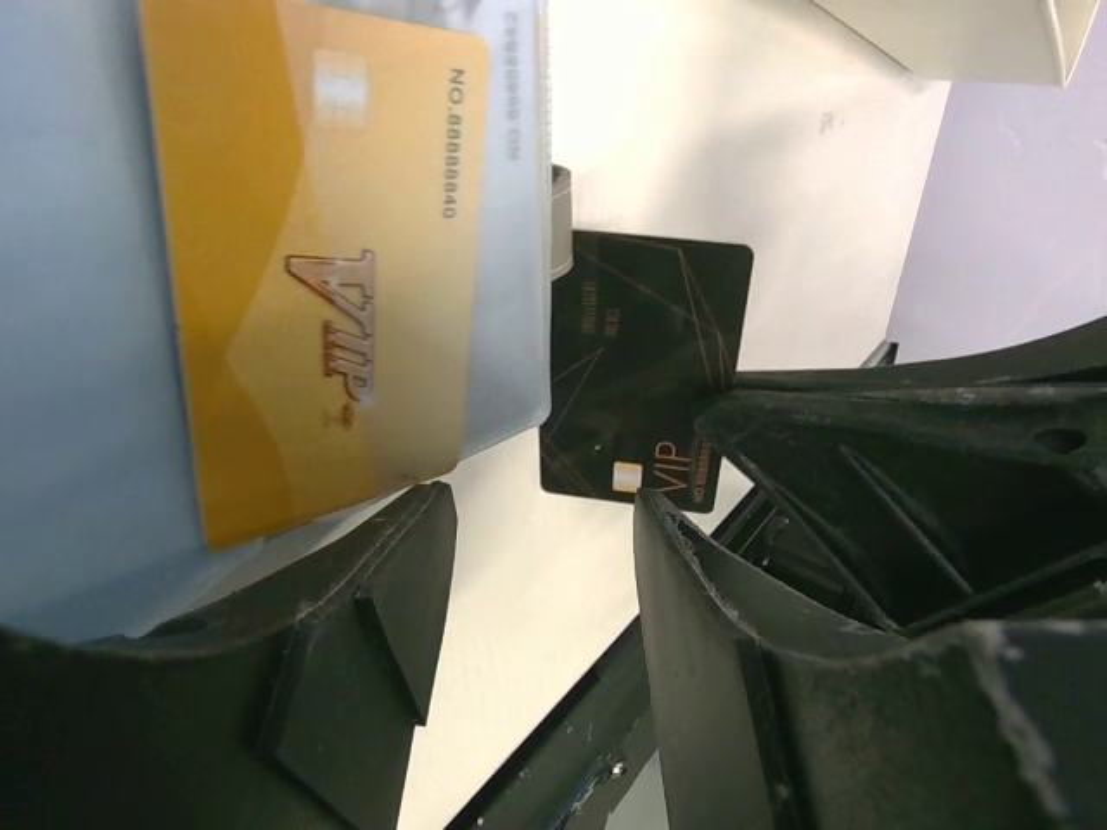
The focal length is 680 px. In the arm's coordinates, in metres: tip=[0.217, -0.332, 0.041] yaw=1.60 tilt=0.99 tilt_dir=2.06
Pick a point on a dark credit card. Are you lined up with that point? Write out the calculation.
Dark credit card: at (647, 306)
Spot straight below the gripper: (436, 448)
Error right in the image ~ 0.048 m
Error up in the image ~ 0.029 m
Image right, in the arm's axes = (cos(yaw), sin(yaw)) = (cos(1.60), sin(1.60)) = (-0.029, 1.000)
Image up, in the arm's axes = (-sin(yaw), cos(yaw)) = (-1.000, -0.029)
Move = error right * image right + error up * image up = 0.048 * (-0.029, 1.000) + 0.029 * (-1.000, -0.029) = (-0.030, 0.047) m
Goal = tip + move = (0.217, -0.332) + (-0.030, 0.047) = (0.187, -0.285) m
Length of the move = sqrt((-0.030)**2 + 0.047**2) = 0.056 m
Lined up (within 0.02 m)? 0.056 >= 0.02, so no
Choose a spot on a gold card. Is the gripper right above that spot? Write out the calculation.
Gold card: at (320, 130)
Spot straight below the gripper: (436, 448)
Error right in the image ~ -0.029 m
Error up in the image ~ 0.076 m
Image right, in the arm's axes = (cos(yaw), sin(yaw)) = (cos(1.60), sin(1.60)) = (-0.029, 1.000)
Image up, in the arm's axes = (-sin(yaw), cos(yaw)) = (-1.000, -0.029)
Move = error right * image right + error up * image up = -0.029 * (-0.029, 1.000) + 0.076 * (-1.000, -0.029) = (-0.075, -0.031) m
Goal = tip + move = (0.217, -0.332) + (-0.075, -0.031) = (0.142, -0.363) m
Length of the move = sqrt((-0.075)**2 + (-0.031)**2) = 0.081 m
Lined up (within 0.02 m)? 0.081 >= 0.02, so no
